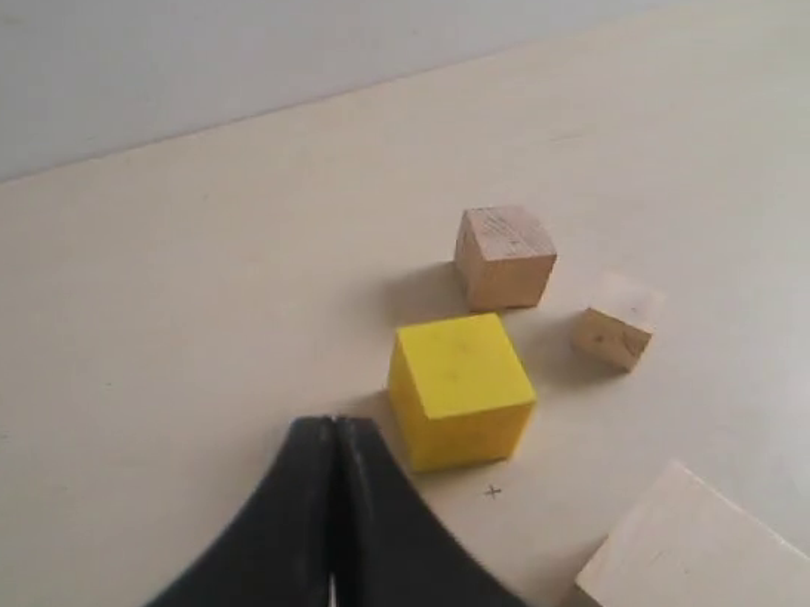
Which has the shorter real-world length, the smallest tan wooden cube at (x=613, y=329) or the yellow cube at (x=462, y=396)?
the smallest tan wooden cube
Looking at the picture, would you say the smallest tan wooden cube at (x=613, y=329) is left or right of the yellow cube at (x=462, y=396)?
right
